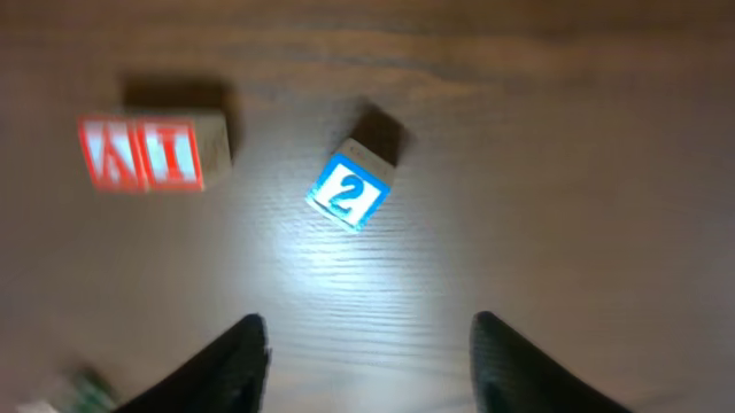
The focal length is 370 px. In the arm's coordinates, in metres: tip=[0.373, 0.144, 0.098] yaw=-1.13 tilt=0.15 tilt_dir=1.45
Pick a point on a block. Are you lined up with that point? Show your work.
Block: pixel (350, 189)
Spot straight below the gripper: (391, 200)
Error right in the picture: about -0.016 m
Error up in the picture: about 0.015 m
Picture right, in the arm's axes = (cos(yaw), sin(yaw)) = (cos(-1.13), sin(-1.13)) = (0.427, -0.904)
Picture up, in the arm's axes = (-sin(yaw), cos(yaw)) = (0.904, 0.427)
Move = error right * picture right + error up * picture up = -0.016 * (0.427, -0.904) + 0.015 * (0.904, 0.427) = (0.007, 0.021) m
Target = tip + move = (0.373, 0.144) + (0.007, 0.021) = (0.380, 0.165) m
Length of the move = sqrt(0.007^2 + 0.021^2) = 0.022 m
Lined up (within 0.02 m)? 0.022 >= 0.02, so no
